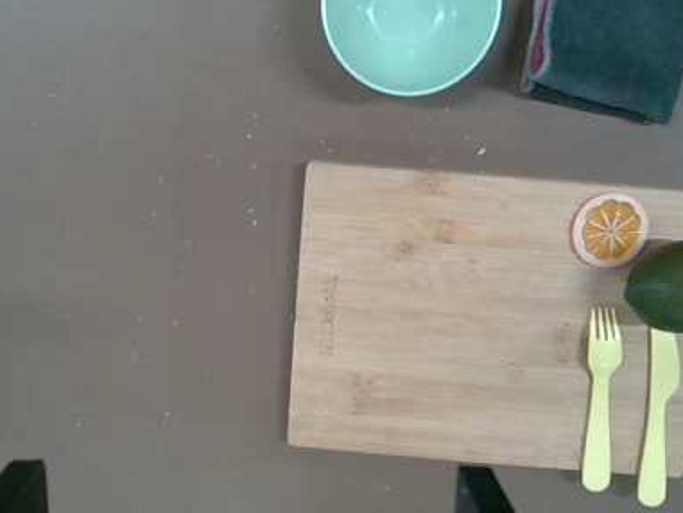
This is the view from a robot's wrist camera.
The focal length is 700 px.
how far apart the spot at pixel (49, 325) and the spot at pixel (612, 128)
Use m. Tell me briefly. ~0.477m
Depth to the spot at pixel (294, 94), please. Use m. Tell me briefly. I'd estimate 0.524m.
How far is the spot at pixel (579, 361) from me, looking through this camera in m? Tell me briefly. I'd estimate 0.562m.
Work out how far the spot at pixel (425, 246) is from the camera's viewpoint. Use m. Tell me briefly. Maybe 0.540m.
